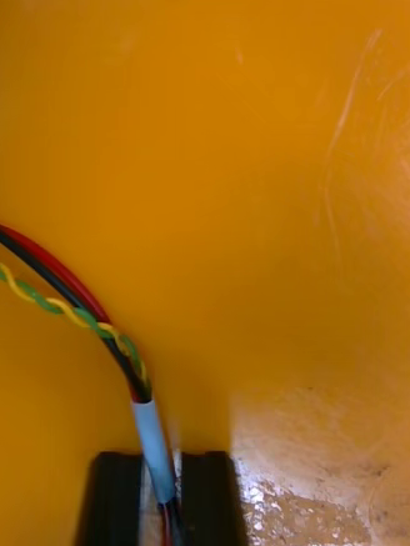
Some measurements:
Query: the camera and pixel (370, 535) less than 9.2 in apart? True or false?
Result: true
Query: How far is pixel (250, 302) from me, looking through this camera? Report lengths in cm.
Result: Looks like 9 cm.
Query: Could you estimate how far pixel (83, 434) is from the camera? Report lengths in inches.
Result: It's about 4 in away.
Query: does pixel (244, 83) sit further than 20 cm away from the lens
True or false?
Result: false
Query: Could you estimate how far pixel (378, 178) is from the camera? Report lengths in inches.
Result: Around 3 in.
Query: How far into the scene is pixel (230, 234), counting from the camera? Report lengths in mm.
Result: Approximately 87 mm.
